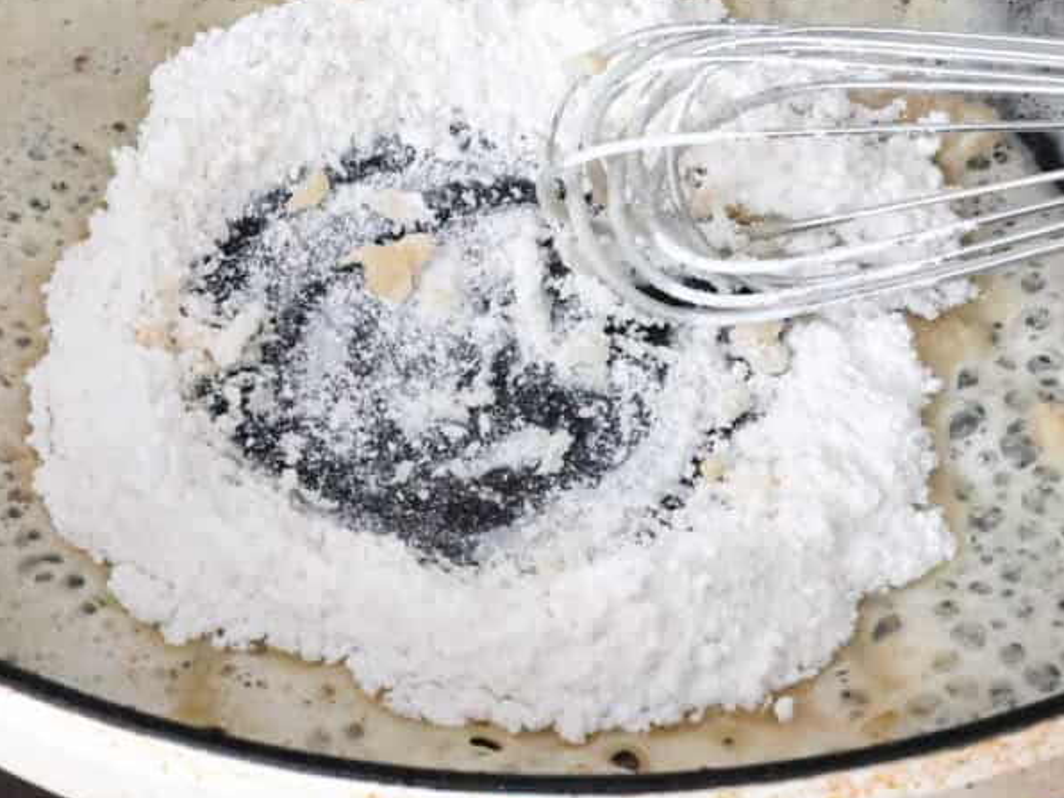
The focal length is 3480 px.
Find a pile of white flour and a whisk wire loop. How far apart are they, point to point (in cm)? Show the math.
Pile of white flour: pixel (452, 384), depth ≈ 45.4 cm
Whisk wire loop: pixel (939, 102), depth ≈ 47.9 cm
Difference in the image plane ≈ 7.6 cm
Depth difference = 47.9 − 45.4 = 2.5 cm
Total distance = √(difference in the image plane² + depth difference²) = √(7.6² + 2.5²) = 8.0 cm
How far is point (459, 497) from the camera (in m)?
0.441
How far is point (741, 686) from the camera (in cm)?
41.3
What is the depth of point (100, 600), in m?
0.423
